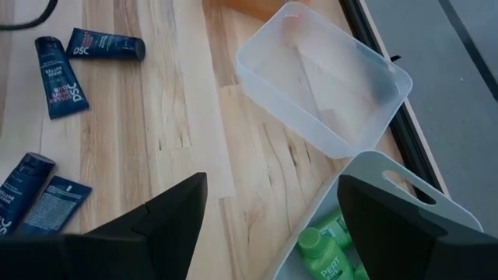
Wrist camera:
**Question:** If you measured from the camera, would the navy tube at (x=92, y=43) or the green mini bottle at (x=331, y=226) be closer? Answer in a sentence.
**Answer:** Between the navy tube at (x=92, y=43) and the green mini bottle at (x=331, y=226), the lens is nearest to the green mini bottle.

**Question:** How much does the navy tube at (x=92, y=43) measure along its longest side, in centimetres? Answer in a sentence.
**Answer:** The real-world length of the navy tube at (x=92, y=43) comes to approximately 10.2 centimetres.

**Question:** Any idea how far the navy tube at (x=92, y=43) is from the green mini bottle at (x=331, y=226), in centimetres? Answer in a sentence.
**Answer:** As the crow flies, the navy tube at (x=92, y=43) to the green mini bottle at (x=331, y=226) is 37.8 centimetres.

